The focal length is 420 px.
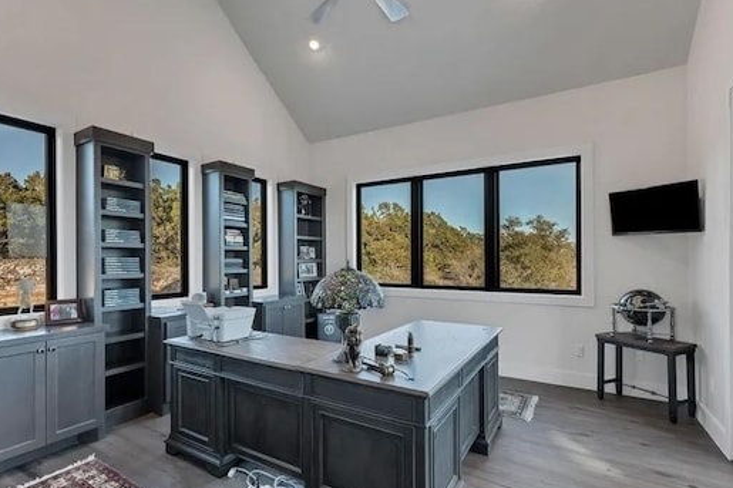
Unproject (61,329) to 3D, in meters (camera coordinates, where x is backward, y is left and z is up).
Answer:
(-2.87, 2.25, -0.63)

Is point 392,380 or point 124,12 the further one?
point 124,12

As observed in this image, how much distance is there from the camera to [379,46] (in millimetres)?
4788

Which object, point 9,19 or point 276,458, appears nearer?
point 276,458

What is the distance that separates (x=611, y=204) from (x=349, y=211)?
3.19 metres

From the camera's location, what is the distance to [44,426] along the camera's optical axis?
2.64 meters

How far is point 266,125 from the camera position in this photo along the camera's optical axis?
5.66 meters

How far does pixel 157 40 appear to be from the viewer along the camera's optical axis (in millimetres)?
4168

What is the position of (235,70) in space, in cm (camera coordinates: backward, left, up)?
(-516, 163, 214)

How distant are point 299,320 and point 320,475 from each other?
346cm

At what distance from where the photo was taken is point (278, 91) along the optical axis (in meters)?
5.81

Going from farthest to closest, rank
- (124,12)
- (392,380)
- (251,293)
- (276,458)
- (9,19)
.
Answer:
1. (251,293)
2. (124,12)
3. (9,19)
4. (276,458)
5. (392,380)

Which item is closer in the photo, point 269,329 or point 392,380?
point 392,380

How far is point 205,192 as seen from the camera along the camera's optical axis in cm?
458

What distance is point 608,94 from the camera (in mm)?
4532

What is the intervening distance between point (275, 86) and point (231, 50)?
30.9 inches

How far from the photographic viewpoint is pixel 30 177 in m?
3.23

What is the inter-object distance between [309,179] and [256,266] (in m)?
1.72

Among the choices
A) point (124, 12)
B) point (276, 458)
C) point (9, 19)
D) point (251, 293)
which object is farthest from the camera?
point (251, 293)

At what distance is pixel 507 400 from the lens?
160 inches

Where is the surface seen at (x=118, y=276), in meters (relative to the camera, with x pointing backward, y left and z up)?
(-3.44, 2.15, -0.29)

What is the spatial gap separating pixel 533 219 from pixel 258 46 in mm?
3921

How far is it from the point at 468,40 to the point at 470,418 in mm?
3685
